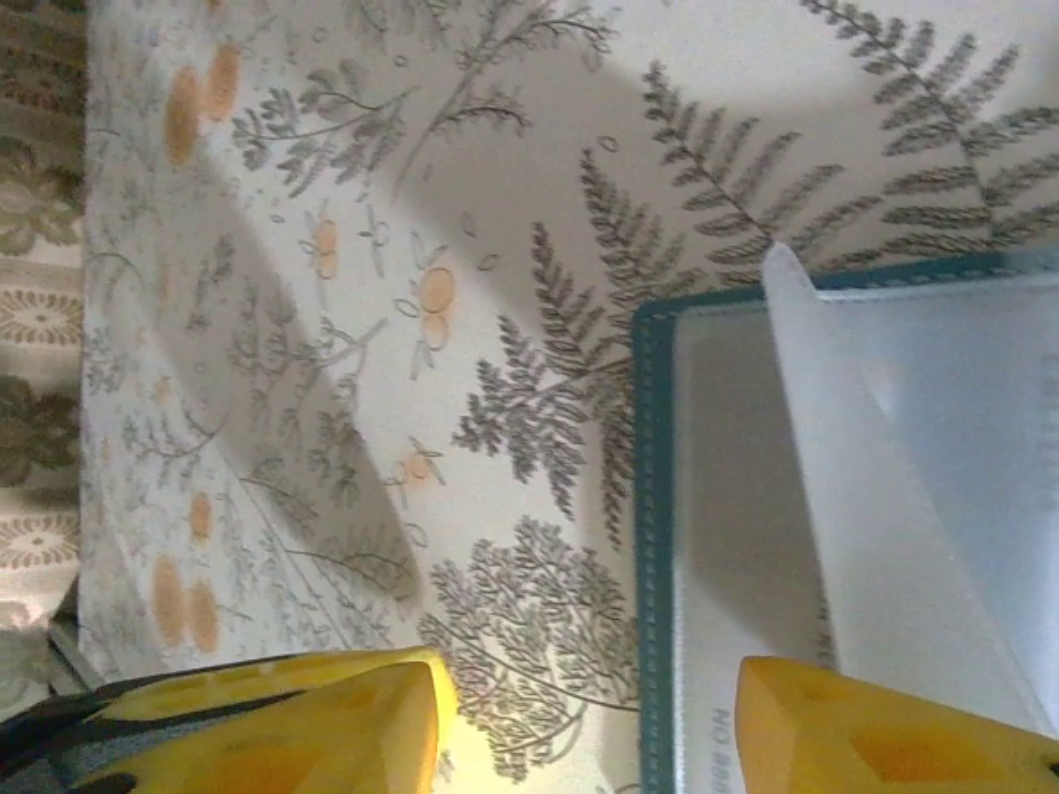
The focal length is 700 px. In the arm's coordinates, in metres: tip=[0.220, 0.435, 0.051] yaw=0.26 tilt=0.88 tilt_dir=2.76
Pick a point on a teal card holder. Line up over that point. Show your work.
Teal card holder: at (649, 538)
Where the gripper would land: (727, 645)
Error right in the picture ≈ -0.015 m
Error up in the picture ≈ 0.017 m
Picture right, in the arm's axes = (cos(yaw), sin(yaw)) = (cos(0.26), sin(0.26)) = (0.966, 0.257)
Picture up, in the arm's axes = (-sin(yaw), cos(yaw)) = (-0.257, 0.966)
Move = error right × picture right + error up × picture up = -0.015 × (0.966, 0.257) + 0.017 × (-0.257, 0.966) = (-0.019, 0.013) m
Target = tip + move = (0.220, 0.435) + (-0.019, 0.013) = (0.201, 0.448) m
Length of the move = √((-0.019)² + 0.013²) = 0.023 m
Lined up to begin with (within 0.02 m)? 0.023 ≥ 0.02, so no
